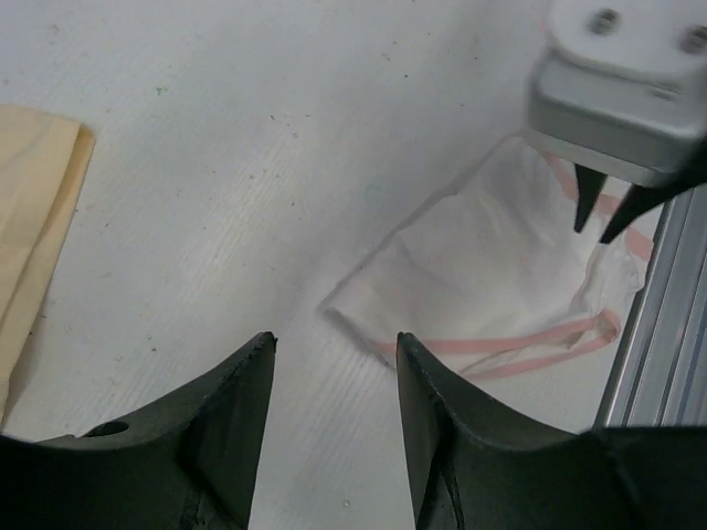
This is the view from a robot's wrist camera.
After turning this image 90 degrees to the left, is the beige garment at (45,148) in the bottom or top half?
A) top
B) bottom

B

To slide the beige garment at (45,148) to the nearest side edge of the photo, which way should it move, left or right?
A) right
B) left

B

